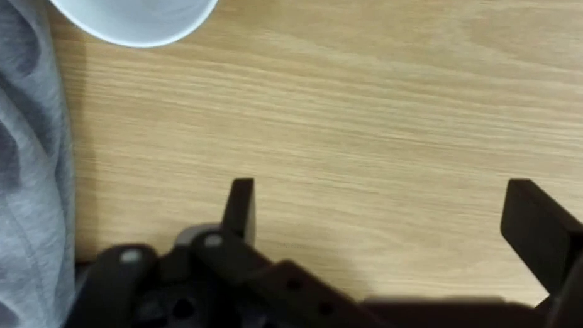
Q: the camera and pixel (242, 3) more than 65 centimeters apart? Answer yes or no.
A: no
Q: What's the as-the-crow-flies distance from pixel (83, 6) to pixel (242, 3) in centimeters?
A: It's about 10.3 centimeters.
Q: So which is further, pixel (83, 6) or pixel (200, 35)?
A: Pixel (200, 35) is further.
